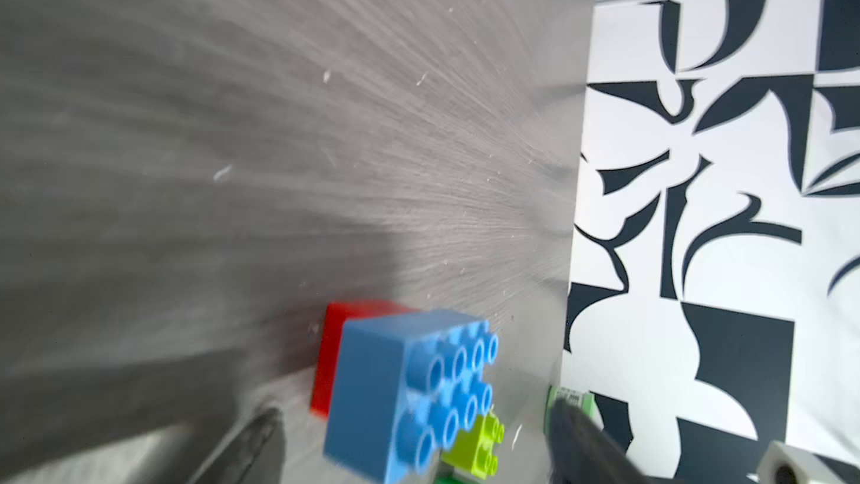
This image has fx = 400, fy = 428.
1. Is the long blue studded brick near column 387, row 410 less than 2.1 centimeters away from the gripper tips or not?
Yes
